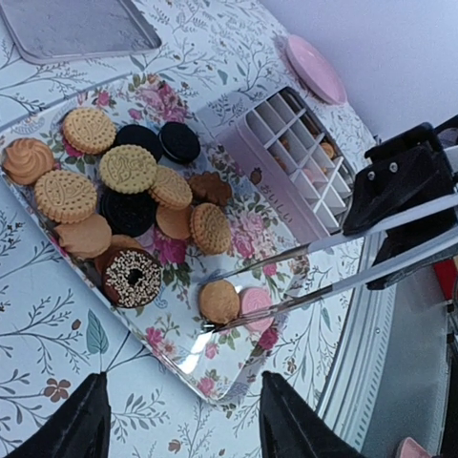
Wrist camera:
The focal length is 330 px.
In top-left-origin pixel coordinates, is the y of the brown cookie located at [209, 188] minus the y of the pink cookie located at [256, 300] negative or positive?
Options: positive | negative
negative
If you swept your eyes up from the bottom edge of the picture, which of the pink cookie located at [256, 300] or the brown cookie located at [209, 188] would you come to first?
Options: the brown cookie | the pink cookie
the pink cookie
If I draw an arrow from the pink cookie located at [256, 300] to the gripper, does it point right or left?
Options: right | left
left
